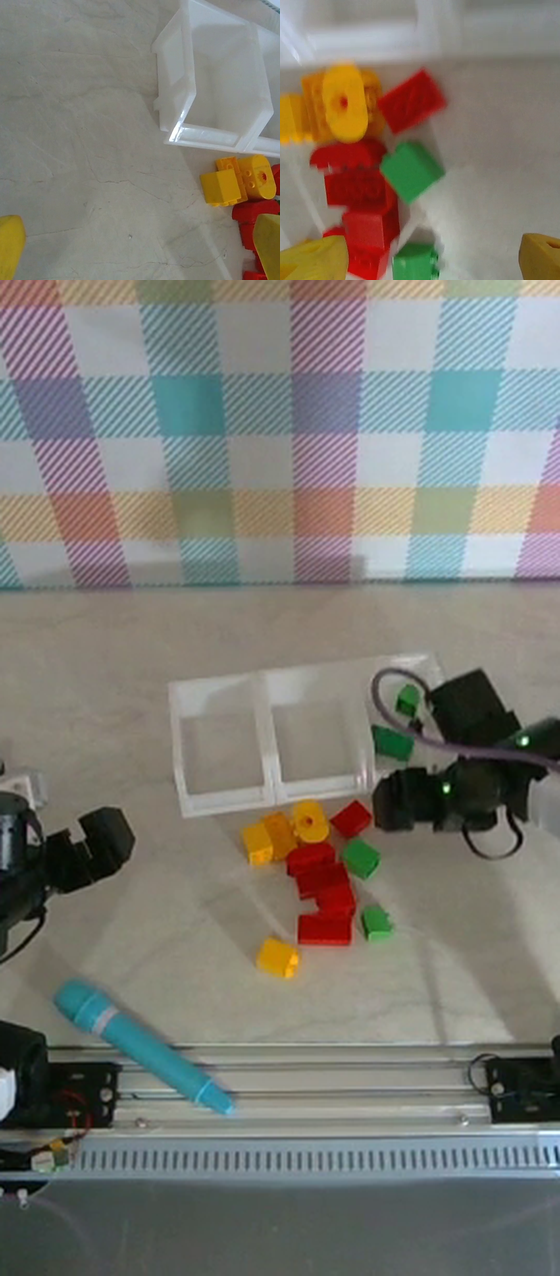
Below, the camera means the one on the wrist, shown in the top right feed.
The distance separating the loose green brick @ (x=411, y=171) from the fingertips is 0.103 m.
